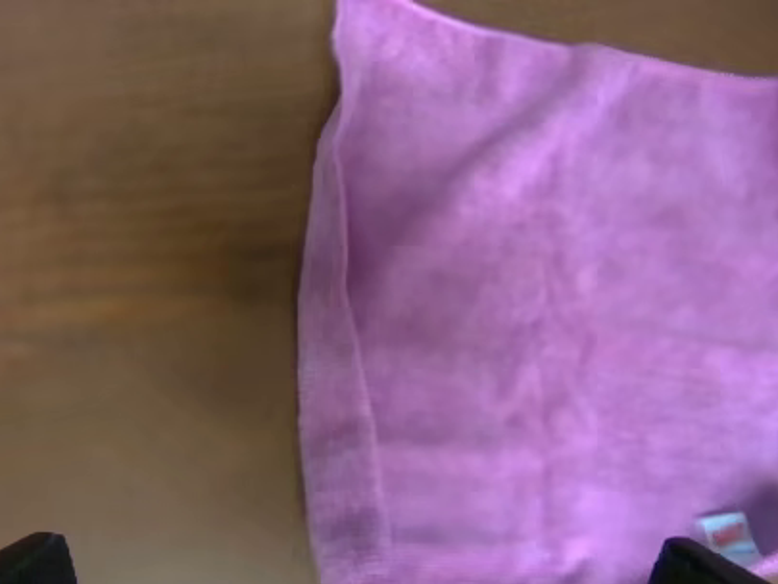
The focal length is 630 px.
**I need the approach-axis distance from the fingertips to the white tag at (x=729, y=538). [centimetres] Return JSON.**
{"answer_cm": 16}

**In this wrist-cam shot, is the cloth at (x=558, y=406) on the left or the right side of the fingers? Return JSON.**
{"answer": "right"}

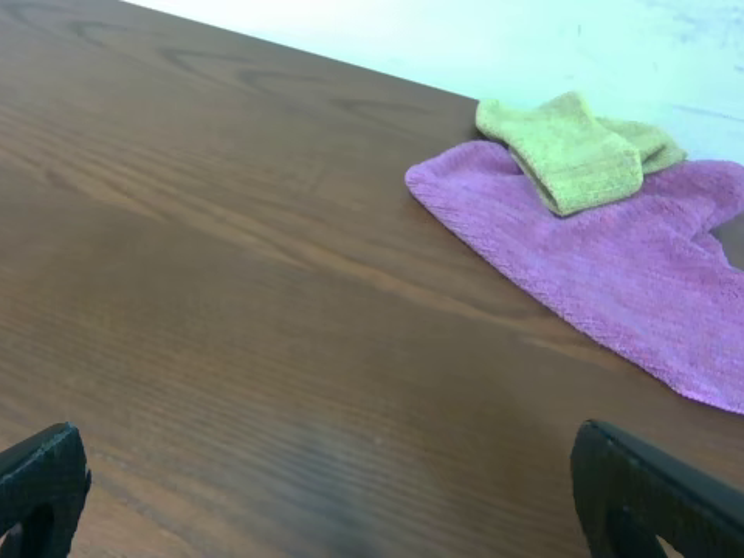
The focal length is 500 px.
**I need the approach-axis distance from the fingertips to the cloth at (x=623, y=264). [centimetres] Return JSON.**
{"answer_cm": 28}

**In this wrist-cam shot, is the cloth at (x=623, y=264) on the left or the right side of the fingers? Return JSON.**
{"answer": "right"}

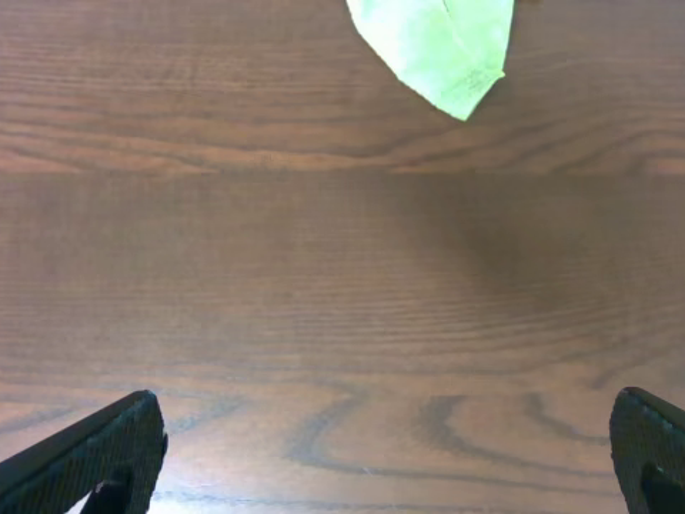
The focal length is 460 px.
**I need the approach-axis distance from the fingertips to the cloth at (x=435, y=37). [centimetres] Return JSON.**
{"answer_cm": 37}

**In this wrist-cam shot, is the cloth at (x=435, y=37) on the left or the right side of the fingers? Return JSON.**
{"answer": "right"}

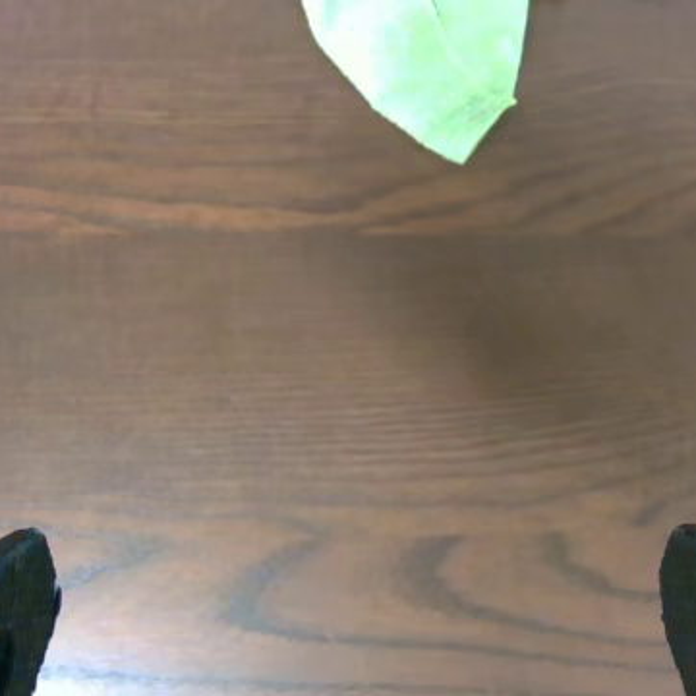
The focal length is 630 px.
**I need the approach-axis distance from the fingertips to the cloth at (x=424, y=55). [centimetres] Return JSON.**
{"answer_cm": 37}

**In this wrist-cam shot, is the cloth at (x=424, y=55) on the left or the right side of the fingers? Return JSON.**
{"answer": "right"}

